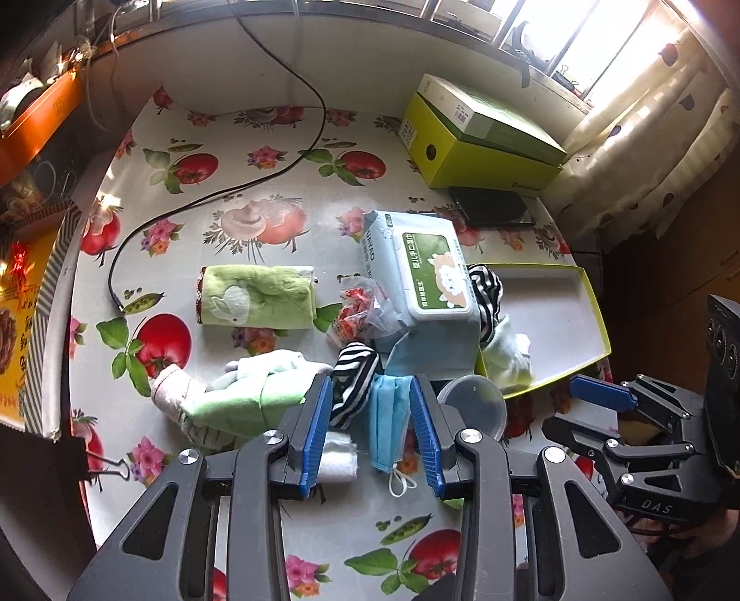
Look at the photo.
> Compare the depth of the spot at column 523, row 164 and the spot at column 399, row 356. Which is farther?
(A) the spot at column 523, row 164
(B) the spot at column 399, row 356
(A)
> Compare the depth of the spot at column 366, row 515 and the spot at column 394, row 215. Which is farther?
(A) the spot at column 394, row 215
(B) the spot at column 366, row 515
(A)
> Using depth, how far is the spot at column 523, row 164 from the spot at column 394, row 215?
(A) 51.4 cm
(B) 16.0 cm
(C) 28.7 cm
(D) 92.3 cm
(C)
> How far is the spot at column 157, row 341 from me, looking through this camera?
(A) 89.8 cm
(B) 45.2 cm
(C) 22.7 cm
(C)
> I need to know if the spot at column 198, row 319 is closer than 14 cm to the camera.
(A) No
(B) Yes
(A)
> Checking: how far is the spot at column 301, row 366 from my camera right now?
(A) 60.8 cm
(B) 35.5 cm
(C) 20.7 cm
(C)
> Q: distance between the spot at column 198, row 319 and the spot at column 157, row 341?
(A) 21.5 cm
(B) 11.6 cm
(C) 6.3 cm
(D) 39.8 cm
(C)
